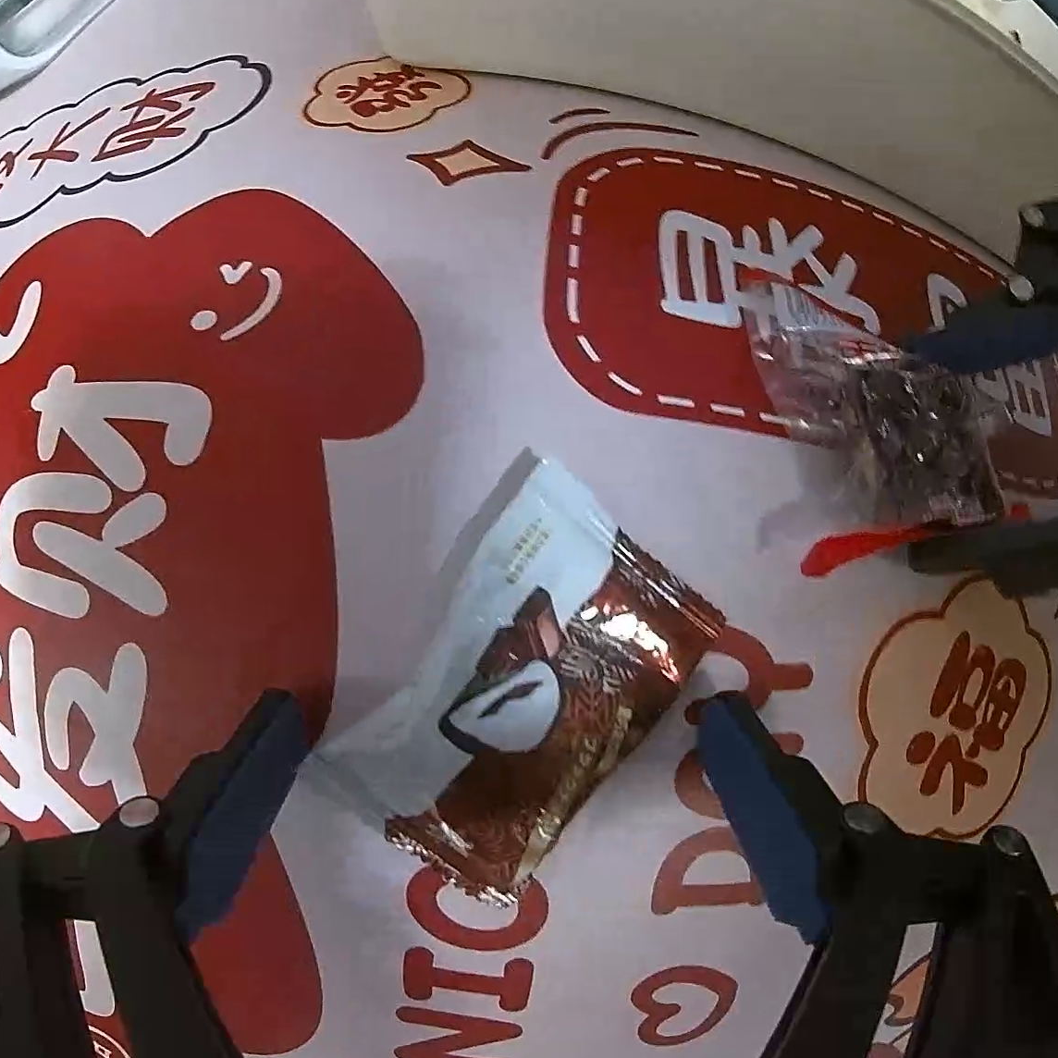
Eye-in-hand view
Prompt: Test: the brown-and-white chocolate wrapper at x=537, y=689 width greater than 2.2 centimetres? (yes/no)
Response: yes

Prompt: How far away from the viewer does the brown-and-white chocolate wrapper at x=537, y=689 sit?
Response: around 11.4 centimetres

